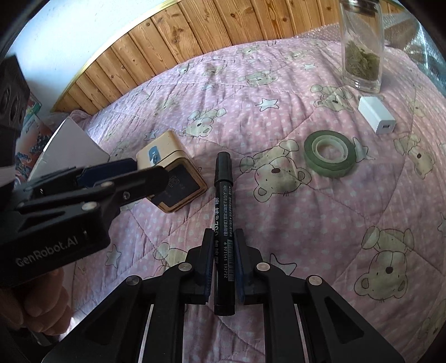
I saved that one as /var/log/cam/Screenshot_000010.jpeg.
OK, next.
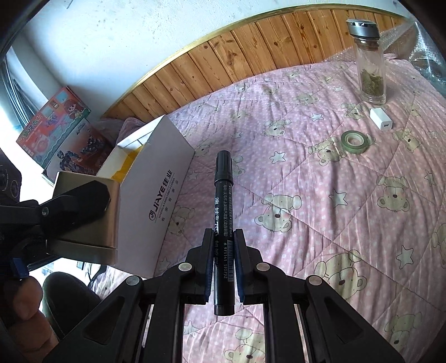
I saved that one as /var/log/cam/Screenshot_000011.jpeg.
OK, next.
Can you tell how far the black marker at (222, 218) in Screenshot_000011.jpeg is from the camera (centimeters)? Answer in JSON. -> {"result_cm": 12.2}
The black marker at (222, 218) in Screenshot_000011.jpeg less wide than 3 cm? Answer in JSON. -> {"result": true}
